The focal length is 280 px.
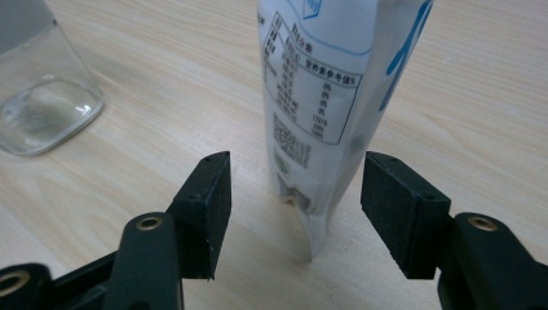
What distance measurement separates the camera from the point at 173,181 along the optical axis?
0.18 m

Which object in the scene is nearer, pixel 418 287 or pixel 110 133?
pixel 418 287

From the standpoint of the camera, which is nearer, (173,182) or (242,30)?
(173,182)

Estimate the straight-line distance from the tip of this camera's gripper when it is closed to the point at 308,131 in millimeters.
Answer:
27

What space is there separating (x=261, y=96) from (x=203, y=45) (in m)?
0.09

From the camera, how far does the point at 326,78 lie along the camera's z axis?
0.233 ft

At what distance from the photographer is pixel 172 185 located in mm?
178

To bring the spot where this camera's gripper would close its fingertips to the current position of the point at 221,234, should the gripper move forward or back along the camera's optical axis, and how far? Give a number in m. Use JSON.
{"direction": "back", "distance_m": 0.025}

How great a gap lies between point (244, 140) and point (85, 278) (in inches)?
5.72

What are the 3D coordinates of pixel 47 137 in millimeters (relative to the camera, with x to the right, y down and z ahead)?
(-159, -12, 196)

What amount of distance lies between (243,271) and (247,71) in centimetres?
16.4

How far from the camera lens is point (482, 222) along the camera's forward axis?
67 millimetres

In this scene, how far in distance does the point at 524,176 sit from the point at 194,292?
22.2 cm

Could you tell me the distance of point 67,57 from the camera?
7.19 inches

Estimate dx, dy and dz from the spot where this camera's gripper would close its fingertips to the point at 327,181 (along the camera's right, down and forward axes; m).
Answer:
(0.011, 0.003, -0.008)

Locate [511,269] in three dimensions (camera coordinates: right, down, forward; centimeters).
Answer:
(4.6, 2.2, 5.4)

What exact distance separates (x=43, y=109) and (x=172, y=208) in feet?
0.68

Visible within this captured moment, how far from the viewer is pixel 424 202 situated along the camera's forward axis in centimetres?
7.1

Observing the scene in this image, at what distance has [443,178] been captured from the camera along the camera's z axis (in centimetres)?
18.7

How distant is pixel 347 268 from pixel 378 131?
104mm

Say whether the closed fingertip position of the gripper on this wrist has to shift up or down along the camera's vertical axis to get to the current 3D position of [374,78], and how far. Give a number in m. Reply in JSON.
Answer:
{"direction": "up", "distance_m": 0.025}

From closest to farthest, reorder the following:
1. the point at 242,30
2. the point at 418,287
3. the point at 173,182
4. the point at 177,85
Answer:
the point at 418,287 → the point at 173,182 → the point at 177,85 → the point at 242,30

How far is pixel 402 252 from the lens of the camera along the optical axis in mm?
78

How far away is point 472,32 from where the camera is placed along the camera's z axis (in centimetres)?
28.9

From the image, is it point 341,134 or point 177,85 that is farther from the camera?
point 177,85

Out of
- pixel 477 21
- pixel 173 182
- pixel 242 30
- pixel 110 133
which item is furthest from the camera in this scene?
pixel 477 21

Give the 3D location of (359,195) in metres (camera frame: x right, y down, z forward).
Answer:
(0.055, 0.026, 0.178)
